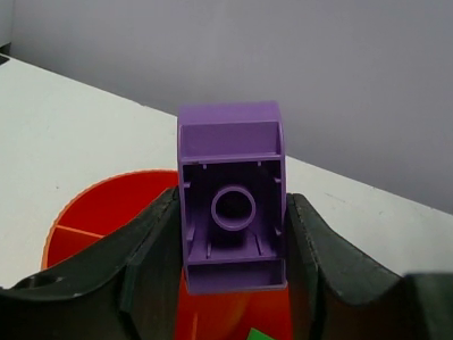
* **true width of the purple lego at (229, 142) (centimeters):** 3.1
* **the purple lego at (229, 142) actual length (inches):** 2.2
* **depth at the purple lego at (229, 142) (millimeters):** 129
